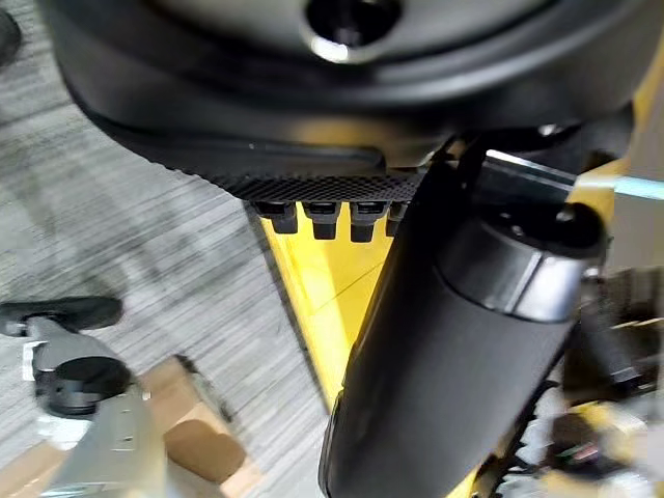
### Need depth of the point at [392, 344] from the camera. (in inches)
2.4

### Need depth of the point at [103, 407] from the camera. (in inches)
12.9

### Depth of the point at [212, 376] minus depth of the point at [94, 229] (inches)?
9.7

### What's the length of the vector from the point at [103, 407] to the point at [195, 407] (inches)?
12.0

